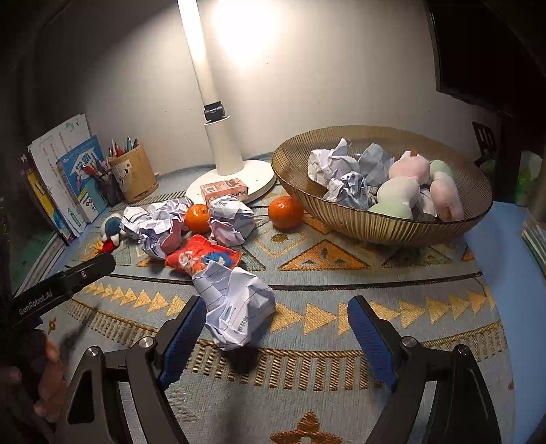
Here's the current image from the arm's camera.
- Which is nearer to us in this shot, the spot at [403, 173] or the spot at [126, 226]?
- the spot at [403, 173]
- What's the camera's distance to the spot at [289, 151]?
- about 26.7 centimetres
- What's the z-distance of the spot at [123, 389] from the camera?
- about 11.9 centimetres
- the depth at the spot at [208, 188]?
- about 26.0 centimetres
